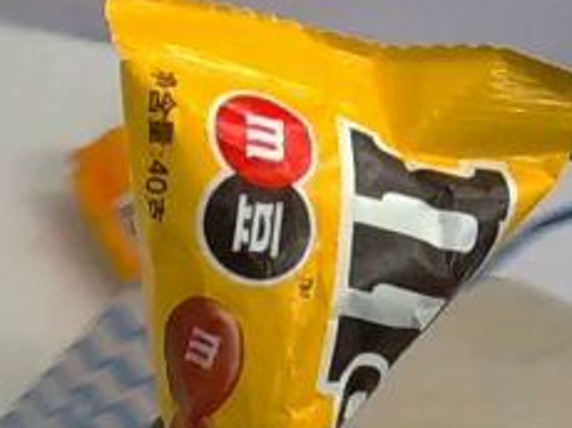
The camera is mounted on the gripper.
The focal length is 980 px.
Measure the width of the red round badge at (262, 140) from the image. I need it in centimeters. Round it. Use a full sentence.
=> The width across the red round badge at (262, 140) works out to 1 cm.
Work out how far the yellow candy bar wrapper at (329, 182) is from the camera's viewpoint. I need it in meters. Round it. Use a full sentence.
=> Seen from the camera, the yellow candy bar wrapper at (329, 182) lies at a depth of 0.11 m.
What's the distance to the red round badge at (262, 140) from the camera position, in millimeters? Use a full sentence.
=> The z-distance from the camera to the red round badge at (262, 140) is 112 mm.
